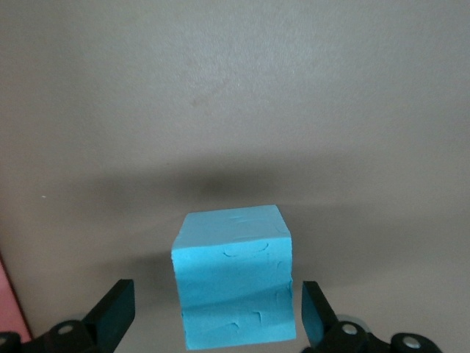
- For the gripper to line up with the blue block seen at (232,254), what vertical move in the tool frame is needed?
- 28 millimeters up
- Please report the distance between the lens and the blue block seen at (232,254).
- ~138 millimeters
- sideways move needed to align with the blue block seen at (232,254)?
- 8 millimeters to the right
